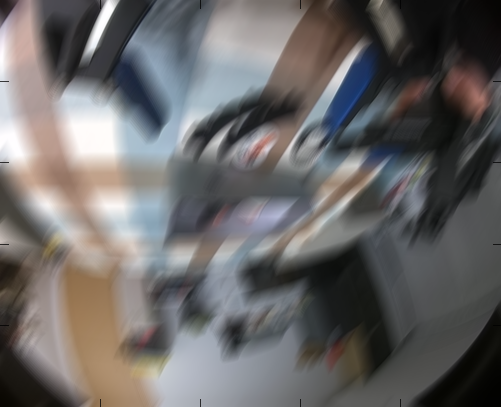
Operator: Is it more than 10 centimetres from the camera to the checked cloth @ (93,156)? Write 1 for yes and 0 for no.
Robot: 1
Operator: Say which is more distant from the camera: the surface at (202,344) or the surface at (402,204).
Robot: surface at (202,344)
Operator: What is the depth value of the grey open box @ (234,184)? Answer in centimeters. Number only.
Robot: 19.7
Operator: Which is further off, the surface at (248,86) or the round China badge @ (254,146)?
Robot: round China badge @ (254,146)
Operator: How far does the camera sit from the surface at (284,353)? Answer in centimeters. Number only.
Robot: 162.0
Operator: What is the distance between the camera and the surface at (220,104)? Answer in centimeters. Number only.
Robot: 16.2
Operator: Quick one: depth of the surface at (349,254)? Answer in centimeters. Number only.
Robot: 229.0
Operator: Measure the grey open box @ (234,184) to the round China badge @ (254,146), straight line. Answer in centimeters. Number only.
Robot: 4.8
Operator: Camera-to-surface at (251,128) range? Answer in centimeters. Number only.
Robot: 18.2
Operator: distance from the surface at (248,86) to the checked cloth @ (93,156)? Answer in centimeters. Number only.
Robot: 17.4
